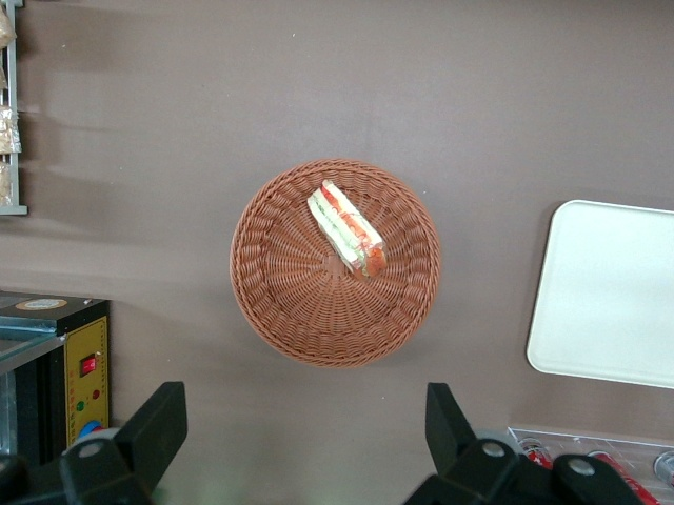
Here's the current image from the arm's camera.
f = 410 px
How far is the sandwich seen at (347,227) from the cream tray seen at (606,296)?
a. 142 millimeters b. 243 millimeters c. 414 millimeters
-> c.
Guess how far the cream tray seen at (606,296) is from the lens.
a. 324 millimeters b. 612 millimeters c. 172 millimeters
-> b.
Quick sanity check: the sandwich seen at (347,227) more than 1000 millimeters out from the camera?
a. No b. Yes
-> a.
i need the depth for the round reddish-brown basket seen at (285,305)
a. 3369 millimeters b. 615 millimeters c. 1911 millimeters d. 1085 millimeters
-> b.
